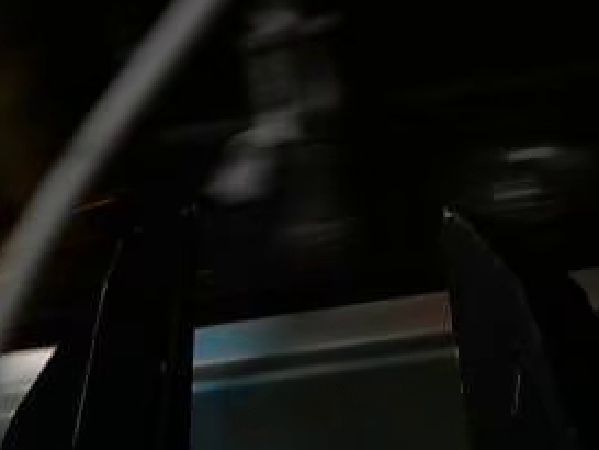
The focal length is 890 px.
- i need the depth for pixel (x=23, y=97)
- ~16.7 inches
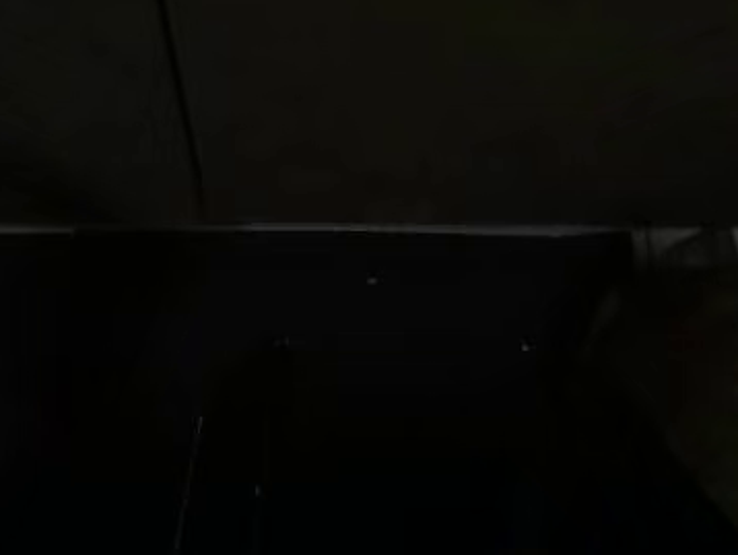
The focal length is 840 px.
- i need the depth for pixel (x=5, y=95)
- ~14.9 inches
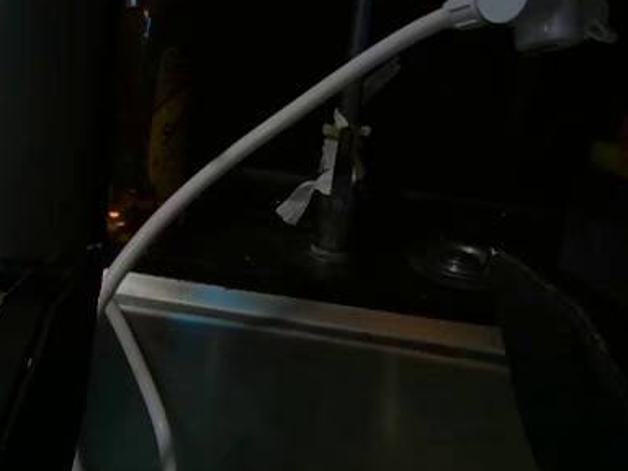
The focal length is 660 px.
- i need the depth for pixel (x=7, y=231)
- ~18.1 inches
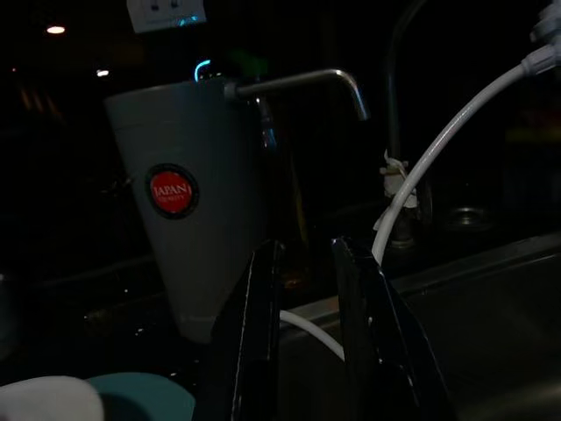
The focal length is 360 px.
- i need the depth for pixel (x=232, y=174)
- ~12.2 inches
